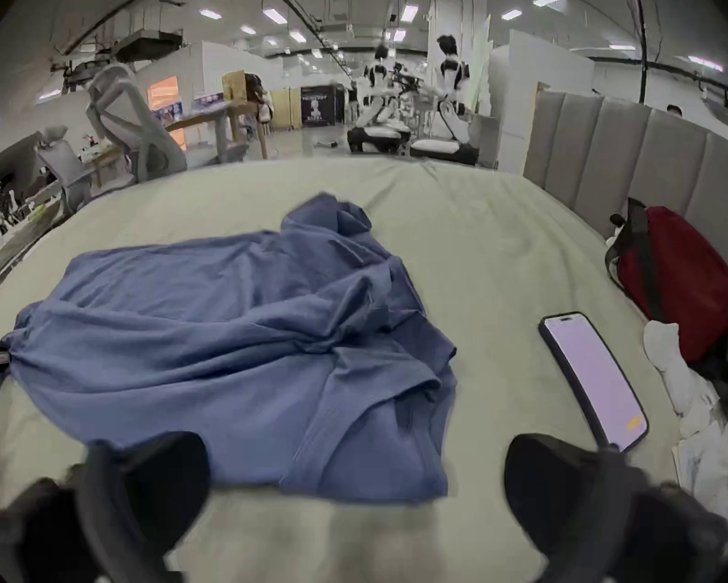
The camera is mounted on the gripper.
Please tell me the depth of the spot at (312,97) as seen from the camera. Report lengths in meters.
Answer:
5.699 meters.
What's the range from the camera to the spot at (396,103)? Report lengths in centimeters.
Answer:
283.7 centimeters.
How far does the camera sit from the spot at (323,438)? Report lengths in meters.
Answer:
0.136 meters.
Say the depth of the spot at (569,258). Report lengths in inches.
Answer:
13.4 inches.
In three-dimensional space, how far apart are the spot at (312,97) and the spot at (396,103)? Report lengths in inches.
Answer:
171.5 inches.
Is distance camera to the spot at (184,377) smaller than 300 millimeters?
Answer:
Yep.
